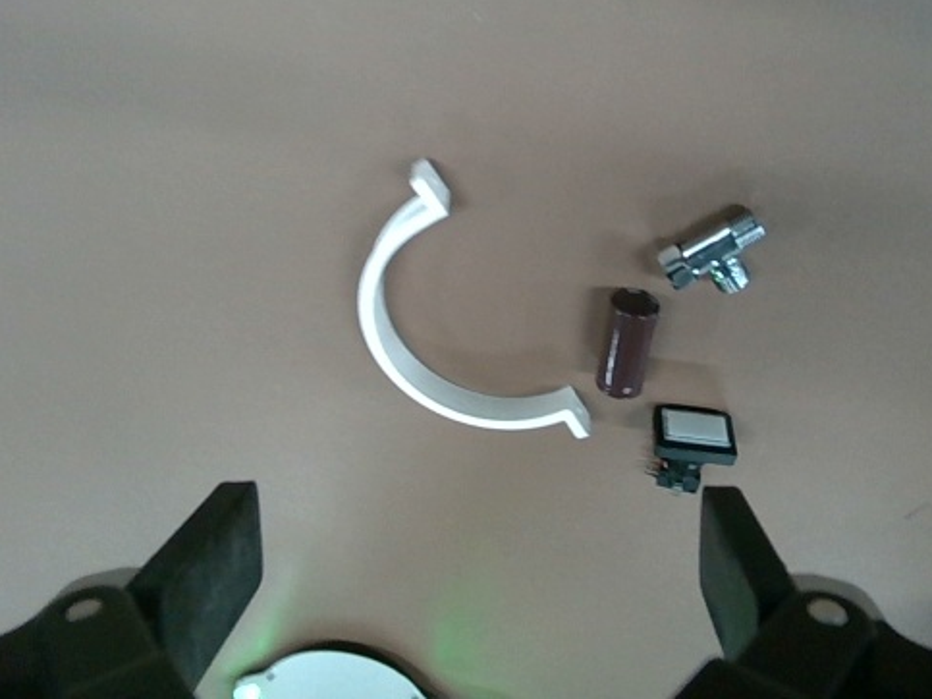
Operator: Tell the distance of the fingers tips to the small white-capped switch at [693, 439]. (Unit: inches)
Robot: Approximately 12.7 inches
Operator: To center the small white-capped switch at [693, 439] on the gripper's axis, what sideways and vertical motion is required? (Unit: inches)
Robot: Right 4.4 inches; down 3.3 inches
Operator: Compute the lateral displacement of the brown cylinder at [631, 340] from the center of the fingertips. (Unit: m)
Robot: Right 0.071 meters
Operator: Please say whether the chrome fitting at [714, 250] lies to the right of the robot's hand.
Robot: Yes
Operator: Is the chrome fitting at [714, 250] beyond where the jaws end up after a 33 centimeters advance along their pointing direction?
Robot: No
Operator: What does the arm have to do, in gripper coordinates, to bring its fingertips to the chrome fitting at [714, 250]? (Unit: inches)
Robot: Right 4.4 inches; up 1.5 inches; forward 9.9 inches
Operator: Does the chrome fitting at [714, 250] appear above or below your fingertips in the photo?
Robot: Above
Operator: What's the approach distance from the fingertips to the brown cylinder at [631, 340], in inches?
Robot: Approximately 10.6 inches
